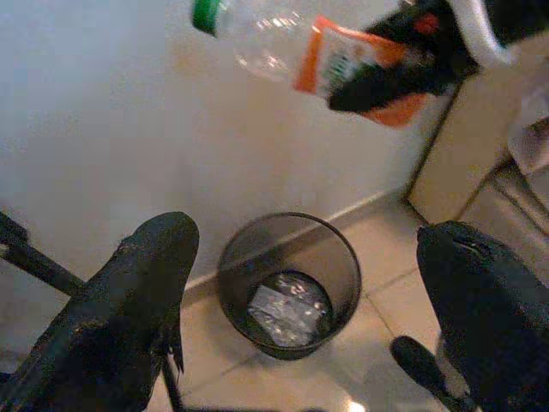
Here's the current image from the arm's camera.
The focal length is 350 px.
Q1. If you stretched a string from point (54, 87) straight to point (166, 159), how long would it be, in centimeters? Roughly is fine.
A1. Around 16 cm.

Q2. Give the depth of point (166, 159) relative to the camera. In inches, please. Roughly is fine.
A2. Around 19 in.

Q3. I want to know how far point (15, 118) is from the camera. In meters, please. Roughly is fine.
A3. Around 0.35 m.

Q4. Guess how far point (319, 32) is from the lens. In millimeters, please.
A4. Around 235 mm.

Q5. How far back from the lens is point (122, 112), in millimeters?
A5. Around 396 mm.

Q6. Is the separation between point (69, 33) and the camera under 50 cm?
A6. Yes.

